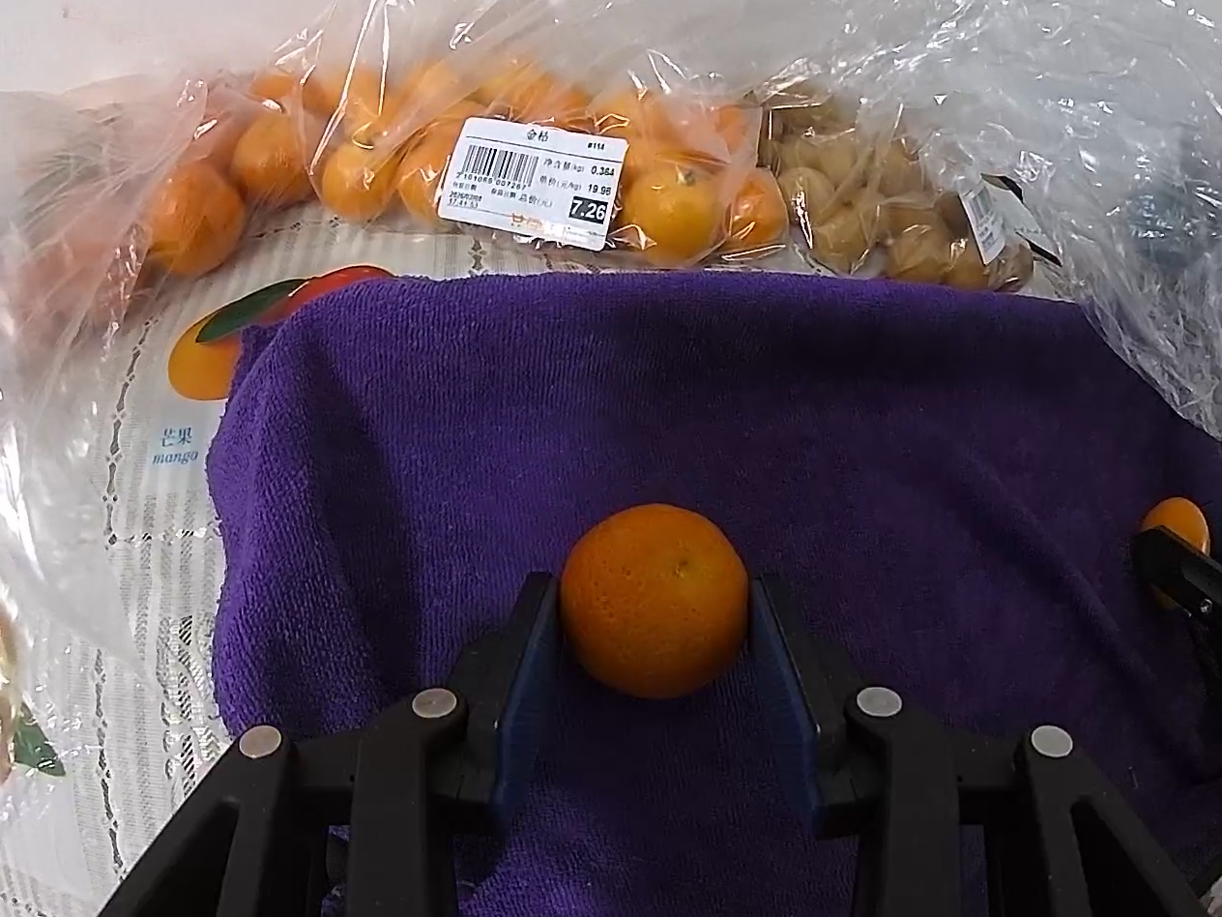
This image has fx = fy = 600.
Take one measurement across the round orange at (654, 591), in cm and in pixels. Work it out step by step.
Real size: about 3.9 cm
Edge pixels: (654, 504), (654, 699)
Size in the image = 699 - 504 = 195 px
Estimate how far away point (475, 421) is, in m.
0.14
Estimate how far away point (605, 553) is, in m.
0.11
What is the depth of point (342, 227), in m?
0.19
